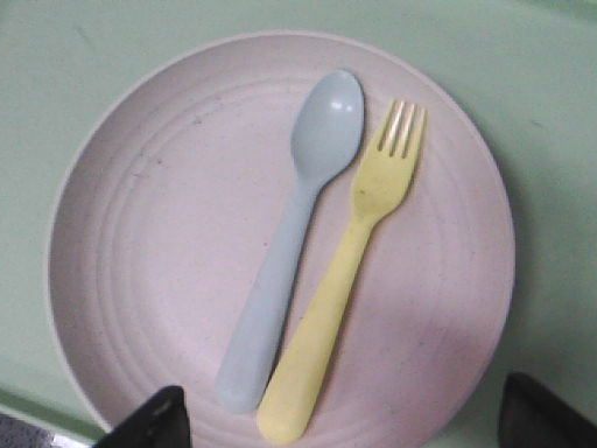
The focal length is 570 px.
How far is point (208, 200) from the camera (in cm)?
27.3
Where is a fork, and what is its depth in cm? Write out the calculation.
Location: (385, 172)
Edge pixels: (272, 442), (413, 104)
Size in pixels = sqrt((413 - 272)^2 + (442 - 104)^2) = 366 px
Physical size: about 16.3 cm
Distance from the camera = focal length * physical size / size in pixels = 570 * 16.3 / 366 = 25.4 cm
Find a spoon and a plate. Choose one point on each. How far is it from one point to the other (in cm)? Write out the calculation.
Spoon: pixel (328, 128), depth: about 26.8 cm
Plate: pixel (180, 180), depth: about 27.5 cm
Offset in the image plane: about 7.4 cm
Depth offset = 27.5 - 26.8 = 0.7 cm
Total distance = sqrt(offset in the image plane^2 + depth offset^2) = sqrt(7.4^2 + 0.7^2) = 7.4 cm
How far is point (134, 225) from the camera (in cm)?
26.9
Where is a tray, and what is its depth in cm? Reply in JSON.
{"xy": [590, 98], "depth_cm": 27.6}
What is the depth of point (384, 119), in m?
0.27
